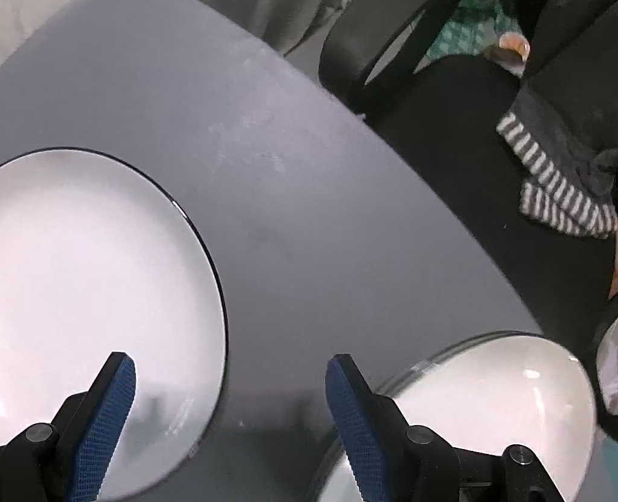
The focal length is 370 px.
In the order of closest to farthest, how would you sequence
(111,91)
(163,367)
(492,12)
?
(163,367)
(111,91)
(492,12)

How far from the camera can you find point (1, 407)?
5.38 inches

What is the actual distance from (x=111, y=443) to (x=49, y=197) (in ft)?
0.415

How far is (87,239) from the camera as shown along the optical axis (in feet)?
0.507

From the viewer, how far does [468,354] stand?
14.1 cm

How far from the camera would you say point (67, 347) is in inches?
6.02

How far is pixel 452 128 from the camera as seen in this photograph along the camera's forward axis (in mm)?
445

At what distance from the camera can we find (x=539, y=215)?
0.442m

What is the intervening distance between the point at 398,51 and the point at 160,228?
43.9cm

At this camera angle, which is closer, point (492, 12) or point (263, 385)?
point (263, 385)

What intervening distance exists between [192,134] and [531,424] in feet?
0.796

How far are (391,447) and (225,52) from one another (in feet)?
0.656

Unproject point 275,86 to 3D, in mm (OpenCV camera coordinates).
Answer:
(-15, -88, 185)

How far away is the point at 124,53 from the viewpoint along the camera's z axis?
0.177 metres

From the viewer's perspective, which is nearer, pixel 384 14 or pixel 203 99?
pixel 203 99

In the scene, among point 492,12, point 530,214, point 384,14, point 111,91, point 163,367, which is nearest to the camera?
point 163,367

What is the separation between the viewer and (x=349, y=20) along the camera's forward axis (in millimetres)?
276

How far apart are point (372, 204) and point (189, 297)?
10.0 centimetres

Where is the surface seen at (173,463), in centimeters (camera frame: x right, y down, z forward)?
(-5.4, 9.0, 13.0)

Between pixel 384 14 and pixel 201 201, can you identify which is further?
pixel 384 14

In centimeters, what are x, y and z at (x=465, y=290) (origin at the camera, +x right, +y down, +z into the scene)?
(8.6, 2.0, 18.9)

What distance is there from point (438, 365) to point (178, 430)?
0.112 m

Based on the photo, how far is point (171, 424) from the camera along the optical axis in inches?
5.60
